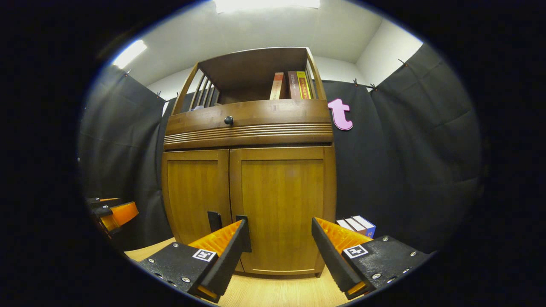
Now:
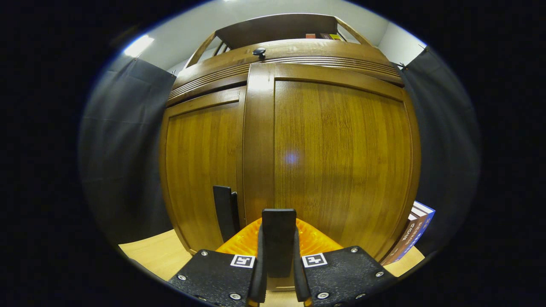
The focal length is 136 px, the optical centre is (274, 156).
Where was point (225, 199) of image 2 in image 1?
[215, 219]
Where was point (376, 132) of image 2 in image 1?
[296, 184]
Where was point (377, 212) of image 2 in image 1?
[302, 227]
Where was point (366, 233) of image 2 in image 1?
[298, 239]
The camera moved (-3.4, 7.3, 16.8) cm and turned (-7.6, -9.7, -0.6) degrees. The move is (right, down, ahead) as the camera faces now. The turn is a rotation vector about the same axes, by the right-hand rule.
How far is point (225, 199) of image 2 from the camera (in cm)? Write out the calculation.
Match in image 1: (215, 219)
Lens distortion: too large to triangulate
Estimated depth ≈ 19.5 cm
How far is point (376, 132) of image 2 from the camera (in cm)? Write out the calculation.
Match in image 1: (296, 184)
Lens distortion: too large to triangulate
Estimated depth ≈ 14.7 cm
